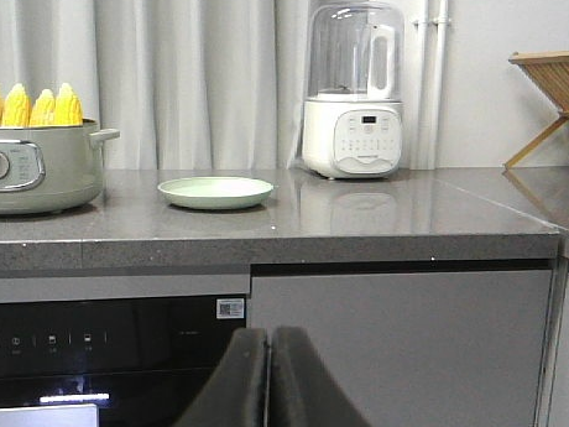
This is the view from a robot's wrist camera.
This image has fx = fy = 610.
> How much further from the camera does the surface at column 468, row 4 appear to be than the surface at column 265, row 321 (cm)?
59 centimeters
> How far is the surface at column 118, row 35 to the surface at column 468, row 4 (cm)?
82 centimeters
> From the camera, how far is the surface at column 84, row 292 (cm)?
85 centimeters
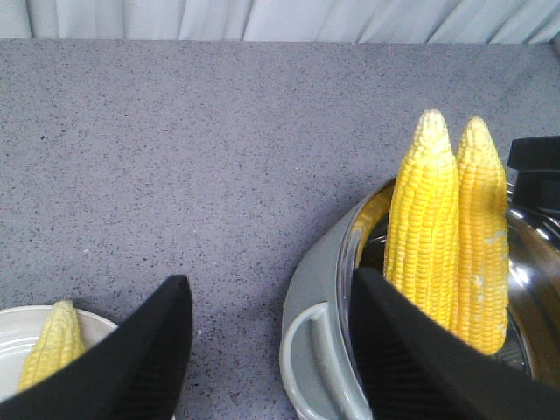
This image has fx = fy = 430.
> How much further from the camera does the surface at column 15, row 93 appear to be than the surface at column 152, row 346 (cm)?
36 centimeters
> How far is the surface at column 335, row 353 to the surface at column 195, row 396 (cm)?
14 centimeters
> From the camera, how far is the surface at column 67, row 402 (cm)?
6 centimeters
